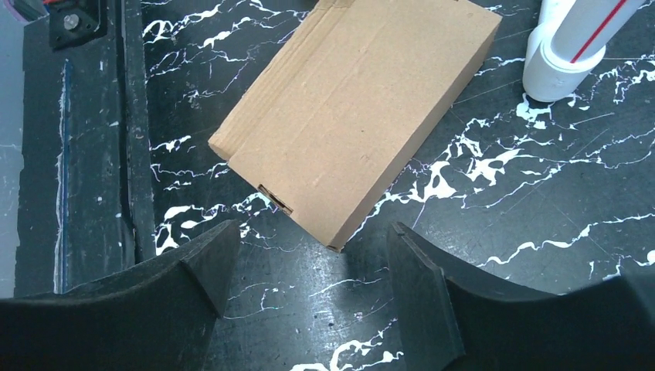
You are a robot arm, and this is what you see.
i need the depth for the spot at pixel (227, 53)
Approx. 317 mm.
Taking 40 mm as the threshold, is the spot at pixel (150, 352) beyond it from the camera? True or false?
True.
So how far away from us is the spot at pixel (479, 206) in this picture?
Approx. 234 mm.
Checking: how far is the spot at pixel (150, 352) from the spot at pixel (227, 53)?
Approx. 299 mm.
